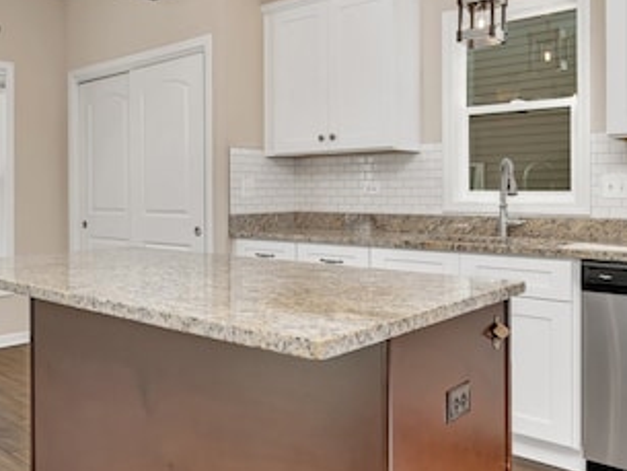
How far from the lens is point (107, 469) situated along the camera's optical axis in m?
1.97

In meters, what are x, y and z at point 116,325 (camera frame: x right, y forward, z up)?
(-0.59, 1.89, -0.27)

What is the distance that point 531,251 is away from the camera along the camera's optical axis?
9.62 feet

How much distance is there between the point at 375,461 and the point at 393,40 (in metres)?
2.80

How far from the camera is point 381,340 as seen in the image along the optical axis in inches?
48.4

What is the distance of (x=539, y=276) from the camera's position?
9.70 ft

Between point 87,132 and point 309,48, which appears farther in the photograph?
point 87,132

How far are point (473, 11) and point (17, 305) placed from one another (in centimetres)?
384

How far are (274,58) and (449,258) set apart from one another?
6.05 feet

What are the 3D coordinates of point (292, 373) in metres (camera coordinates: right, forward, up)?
(-0.05, 1.48, -0.31)

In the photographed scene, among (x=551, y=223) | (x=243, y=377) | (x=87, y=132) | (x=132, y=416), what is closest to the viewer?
(x=243, y=377)

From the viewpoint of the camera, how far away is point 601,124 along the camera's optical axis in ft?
11.0

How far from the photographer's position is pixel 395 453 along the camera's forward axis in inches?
54.3

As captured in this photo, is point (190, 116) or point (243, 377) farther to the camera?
point (190, 116)

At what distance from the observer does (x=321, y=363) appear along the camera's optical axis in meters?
1.43

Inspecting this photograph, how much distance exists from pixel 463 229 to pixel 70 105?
324 cm

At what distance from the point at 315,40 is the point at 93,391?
2.69 metres

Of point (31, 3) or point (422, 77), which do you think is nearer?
point (422, 77)

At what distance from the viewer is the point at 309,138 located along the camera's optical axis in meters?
4.04

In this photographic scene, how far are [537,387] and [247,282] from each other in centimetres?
179

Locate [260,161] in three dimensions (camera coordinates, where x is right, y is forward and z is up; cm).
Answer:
(-37, 430, 50)

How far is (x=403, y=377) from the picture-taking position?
1393 millimetres

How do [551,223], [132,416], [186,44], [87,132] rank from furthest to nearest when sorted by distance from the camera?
1. [87,132]
2. [186,44]
3. [551,223]
4. [132,416]
